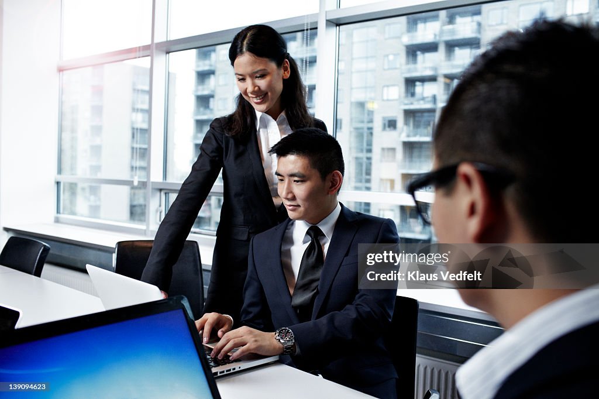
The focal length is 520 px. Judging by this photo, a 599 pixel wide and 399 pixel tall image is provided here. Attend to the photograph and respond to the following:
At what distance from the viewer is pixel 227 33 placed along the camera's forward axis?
11.5ft

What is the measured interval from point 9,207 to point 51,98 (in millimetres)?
1059

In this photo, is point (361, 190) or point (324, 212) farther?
point (361, 190)

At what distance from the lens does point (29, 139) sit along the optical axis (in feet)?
14.9

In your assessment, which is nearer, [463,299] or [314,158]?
[463,299]

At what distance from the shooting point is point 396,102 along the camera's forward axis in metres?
2.81

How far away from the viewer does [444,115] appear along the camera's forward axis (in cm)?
57

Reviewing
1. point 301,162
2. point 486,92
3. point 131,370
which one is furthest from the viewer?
point 301,162

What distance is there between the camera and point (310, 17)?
10.2ft

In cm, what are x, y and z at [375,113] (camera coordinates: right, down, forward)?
(43, -48, 290)

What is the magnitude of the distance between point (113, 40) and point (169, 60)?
76 centimetres

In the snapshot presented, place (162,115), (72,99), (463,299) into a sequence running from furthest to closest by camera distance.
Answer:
(72,99) > (162,115) > (463,299)

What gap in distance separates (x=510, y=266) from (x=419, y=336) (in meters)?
1.95

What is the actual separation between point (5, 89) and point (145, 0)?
4.60 ft

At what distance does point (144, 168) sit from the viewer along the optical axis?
417 cm

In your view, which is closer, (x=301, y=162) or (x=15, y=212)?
(x=301, y=162)

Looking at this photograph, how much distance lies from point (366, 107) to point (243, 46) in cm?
119

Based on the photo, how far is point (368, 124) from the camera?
2.94 meters

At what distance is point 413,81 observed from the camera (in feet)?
9.04

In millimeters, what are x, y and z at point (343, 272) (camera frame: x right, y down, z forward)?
(143, 238, 1676)

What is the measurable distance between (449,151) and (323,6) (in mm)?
2685

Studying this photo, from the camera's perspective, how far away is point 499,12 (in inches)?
99.9

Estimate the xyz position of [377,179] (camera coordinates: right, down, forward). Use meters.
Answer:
(0.44, -0.11, 2.90)
